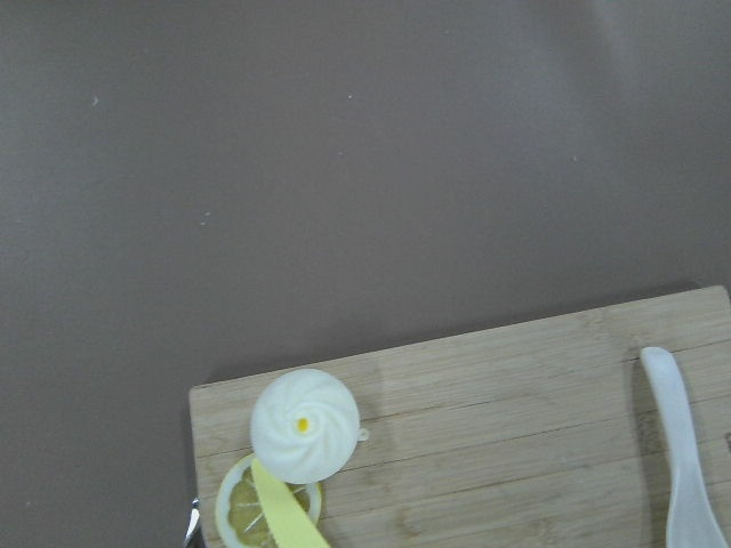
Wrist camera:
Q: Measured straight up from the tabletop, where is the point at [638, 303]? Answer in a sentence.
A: It's 1.6 centimetres up.
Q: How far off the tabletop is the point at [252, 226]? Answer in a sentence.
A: Its height is 0.0 centimetres.
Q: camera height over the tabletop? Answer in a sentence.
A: It's 33.5 centimetres up.
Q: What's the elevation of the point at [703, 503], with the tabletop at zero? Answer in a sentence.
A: Its height is 2.7 centimetres.
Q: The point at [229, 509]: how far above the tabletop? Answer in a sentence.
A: Its height is 2.0 centimetres.
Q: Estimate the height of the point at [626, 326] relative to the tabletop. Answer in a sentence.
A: It's 1.6 centimetres up.
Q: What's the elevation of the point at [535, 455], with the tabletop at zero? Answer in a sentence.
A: It's 1.7 centimetres up.
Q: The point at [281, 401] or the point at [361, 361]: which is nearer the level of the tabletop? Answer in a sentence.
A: It's the point at [361, 361].
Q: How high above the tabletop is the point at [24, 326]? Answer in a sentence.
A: Its height is 0.0 centimetres.
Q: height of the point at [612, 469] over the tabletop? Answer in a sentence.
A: Its height is 1.7 centimetres.
